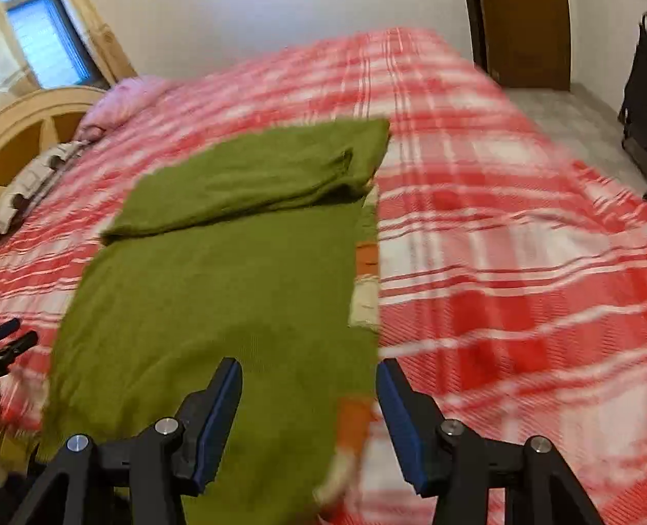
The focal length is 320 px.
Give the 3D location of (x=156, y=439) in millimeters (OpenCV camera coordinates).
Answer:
(-42, 44, 62)

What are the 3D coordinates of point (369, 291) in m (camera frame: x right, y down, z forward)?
(0.034, 0.021, 0.233)

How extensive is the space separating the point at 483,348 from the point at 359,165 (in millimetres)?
224

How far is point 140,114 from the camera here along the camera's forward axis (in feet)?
3.86

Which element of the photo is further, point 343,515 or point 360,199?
point 360,199

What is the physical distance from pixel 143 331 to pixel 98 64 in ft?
7.12

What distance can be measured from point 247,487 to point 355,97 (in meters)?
0.58

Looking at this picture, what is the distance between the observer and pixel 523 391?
0.15 meters

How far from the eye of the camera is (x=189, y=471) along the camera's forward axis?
0.187 feet

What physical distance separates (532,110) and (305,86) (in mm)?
1755

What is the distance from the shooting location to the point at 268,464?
177 mm

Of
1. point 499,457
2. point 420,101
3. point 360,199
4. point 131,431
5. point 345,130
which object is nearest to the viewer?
point 499,457

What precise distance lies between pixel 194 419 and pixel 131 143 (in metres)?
1.04

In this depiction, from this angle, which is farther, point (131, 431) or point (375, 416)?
point (131, 431)

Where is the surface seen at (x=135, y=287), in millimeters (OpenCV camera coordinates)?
(-213, 26, 312)

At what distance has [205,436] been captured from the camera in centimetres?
6.9

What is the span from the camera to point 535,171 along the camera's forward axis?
0.28 metres

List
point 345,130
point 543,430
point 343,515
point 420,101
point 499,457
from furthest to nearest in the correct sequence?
point 420,101 > point 345,130 > point 343,515 > point 543,430 > point 499,457

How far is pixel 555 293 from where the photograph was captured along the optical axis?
18.5 cm

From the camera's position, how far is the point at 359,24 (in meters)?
1.73

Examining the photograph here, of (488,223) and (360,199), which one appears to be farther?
(360,199)

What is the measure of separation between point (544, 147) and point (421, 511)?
0.41 m

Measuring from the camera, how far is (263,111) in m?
0.59
